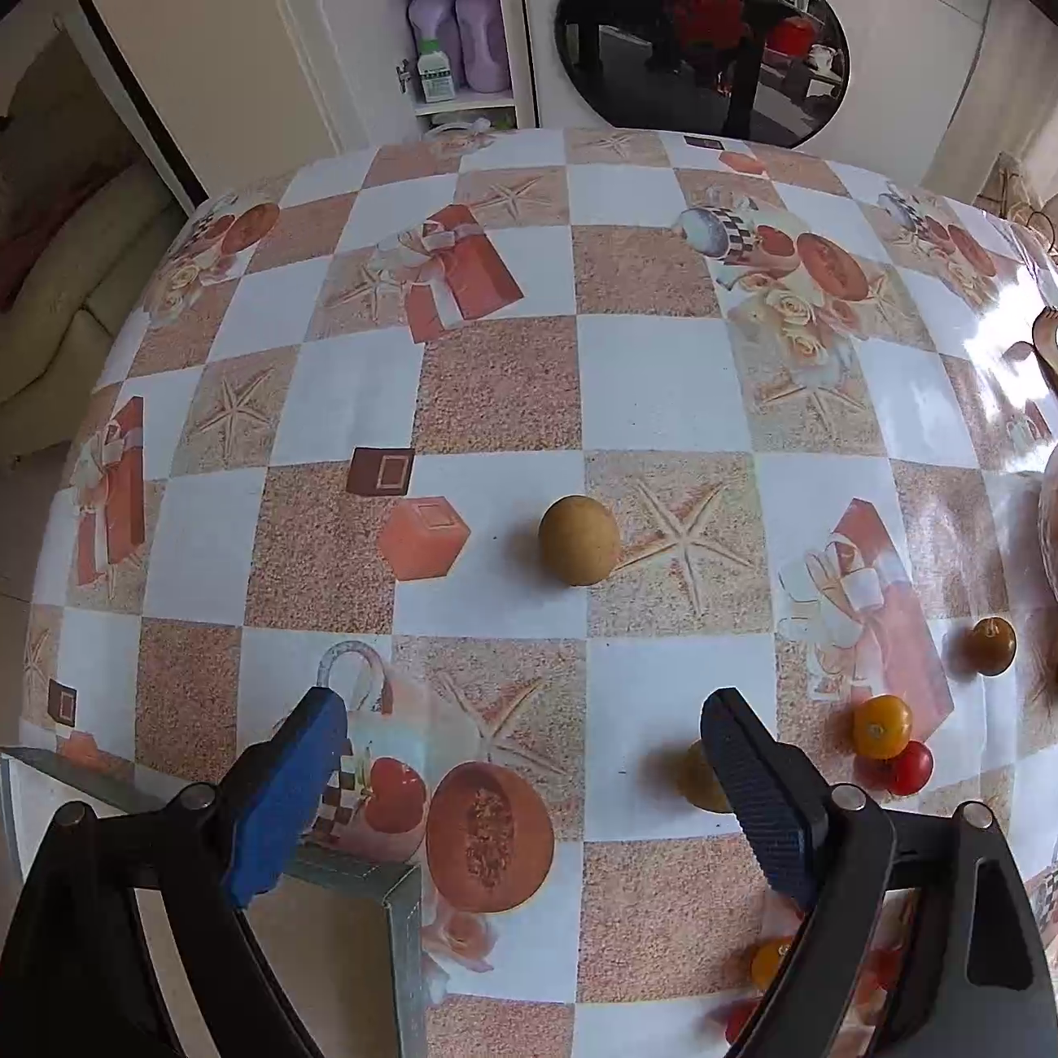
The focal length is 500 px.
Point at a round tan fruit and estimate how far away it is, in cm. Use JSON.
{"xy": [577, 540], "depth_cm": 14.4}
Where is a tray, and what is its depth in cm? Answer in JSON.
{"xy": [400, 912], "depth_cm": 11.4}
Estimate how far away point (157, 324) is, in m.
0.225
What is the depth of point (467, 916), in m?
0.135
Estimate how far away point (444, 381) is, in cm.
19.2
